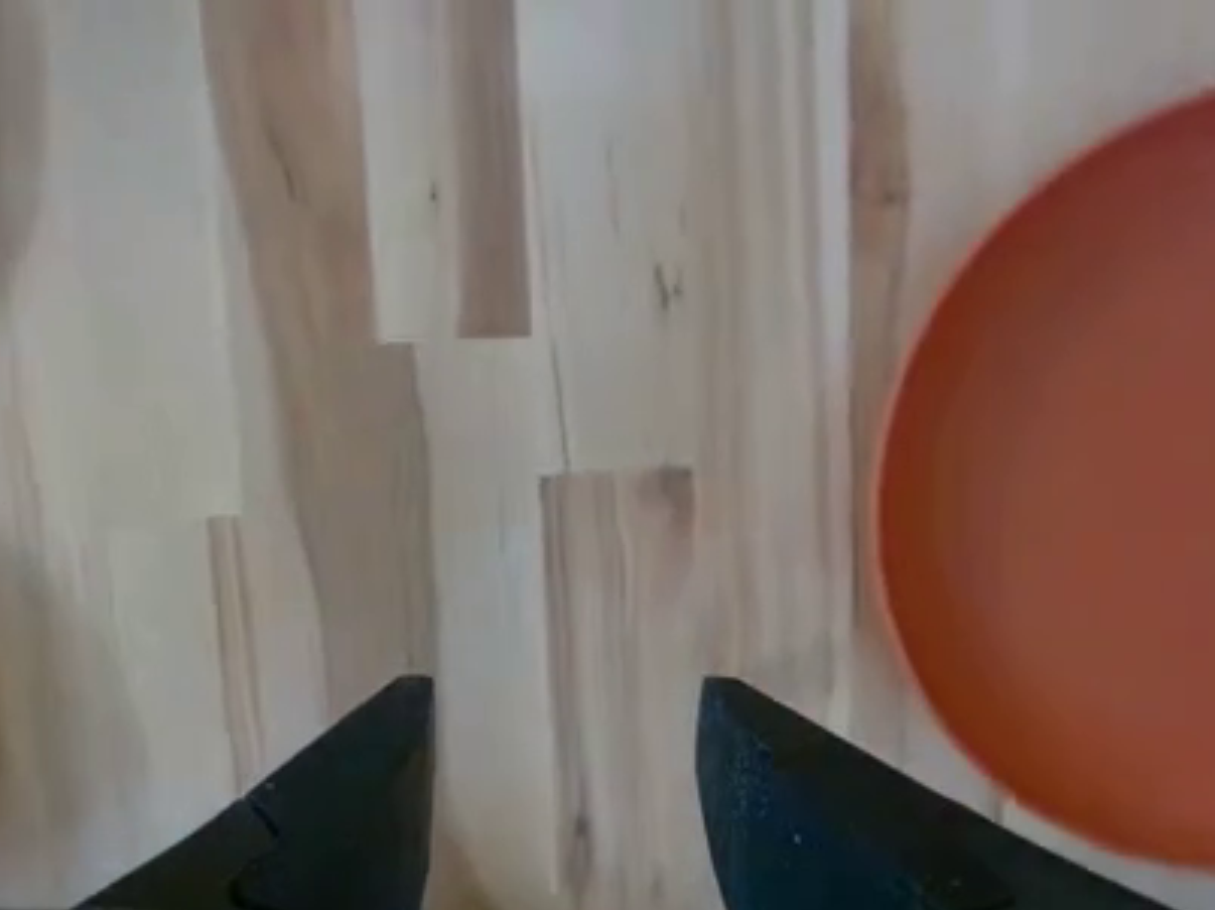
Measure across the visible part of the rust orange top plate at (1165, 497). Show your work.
Real size ~ 18.6 cm
Edges: (1163, 116), (1163, 857)
Size in pixels = 857 - 116 = 741 px
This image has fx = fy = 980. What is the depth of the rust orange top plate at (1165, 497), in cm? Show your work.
Distance = focal length * real size / size in pixels = 980 * 18.6 / 741 = 24.6 cm
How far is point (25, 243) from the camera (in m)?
0.286
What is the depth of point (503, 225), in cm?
27.3
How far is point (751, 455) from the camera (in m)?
0.277
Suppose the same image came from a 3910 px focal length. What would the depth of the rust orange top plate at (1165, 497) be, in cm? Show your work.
Distance = focal length * real size / size in pixels = 3910 * 18.6 / 741 = 98.1 cm
